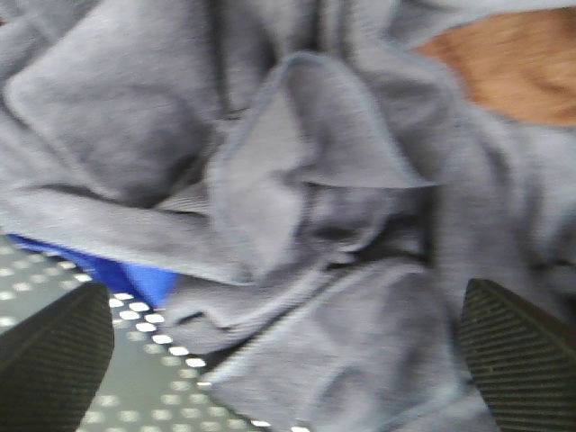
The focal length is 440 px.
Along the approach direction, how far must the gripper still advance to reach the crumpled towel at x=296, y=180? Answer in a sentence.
Along the tool axis, the crumpled towel at x=296, y=180 sits beyond the tool tip by 85 millimeters.
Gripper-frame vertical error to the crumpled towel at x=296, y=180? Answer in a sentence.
On the wrist cam picture, the crumpled towel at x=296, y=180 is away from where the fingers aim, vertically, by 9 millimeters up.
